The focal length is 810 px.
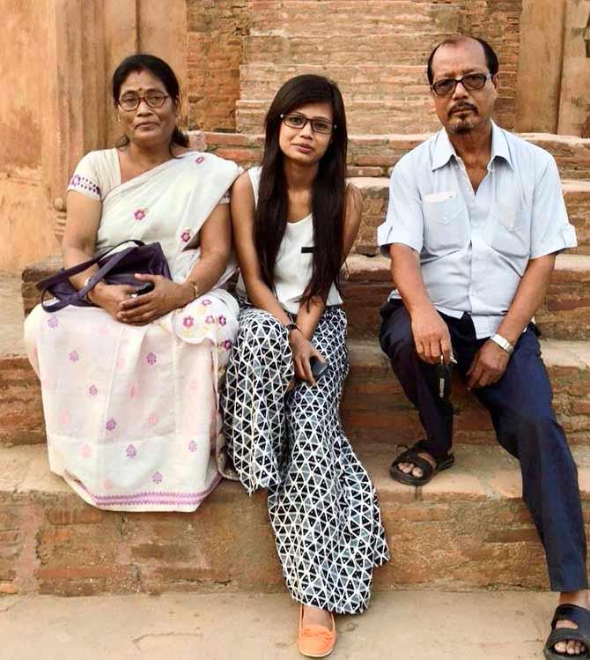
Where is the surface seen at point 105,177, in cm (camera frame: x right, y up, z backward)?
(-68, 54, -288)

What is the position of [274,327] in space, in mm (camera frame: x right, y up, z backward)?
(-66, 8, -2594)

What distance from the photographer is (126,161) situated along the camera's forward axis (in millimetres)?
2926

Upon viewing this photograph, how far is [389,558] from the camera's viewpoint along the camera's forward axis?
8.87 feet

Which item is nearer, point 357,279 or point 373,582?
point 373,582

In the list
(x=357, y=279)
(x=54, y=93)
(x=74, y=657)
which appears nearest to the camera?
(x=74, y=657)

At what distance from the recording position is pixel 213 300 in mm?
2699

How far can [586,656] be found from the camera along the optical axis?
2352 mm

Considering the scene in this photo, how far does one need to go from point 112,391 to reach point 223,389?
35 centimetres

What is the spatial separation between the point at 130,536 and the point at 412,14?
17.3 ft

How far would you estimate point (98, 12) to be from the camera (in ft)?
17.7

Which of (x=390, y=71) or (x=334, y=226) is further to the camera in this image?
(x=390, y=71)

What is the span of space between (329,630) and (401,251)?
126 centimetres

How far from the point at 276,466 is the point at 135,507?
492 millimetres

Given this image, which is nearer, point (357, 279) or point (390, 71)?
point (357, 279)

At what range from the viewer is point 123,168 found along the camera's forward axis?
2.92 meters

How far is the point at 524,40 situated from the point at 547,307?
4898 mm

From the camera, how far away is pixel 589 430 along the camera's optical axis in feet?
10.2

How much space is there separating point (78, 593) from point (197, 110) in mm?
5263

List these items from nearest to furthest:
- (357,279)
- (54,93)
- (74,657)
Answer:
(74,657), (357,279), (54,93)

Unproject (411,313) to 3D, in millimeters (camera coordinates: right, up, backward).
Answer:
(392, 56, -2721)

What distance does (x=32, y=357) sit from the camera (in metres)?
2.72

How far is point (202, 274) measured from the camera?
2797 mm
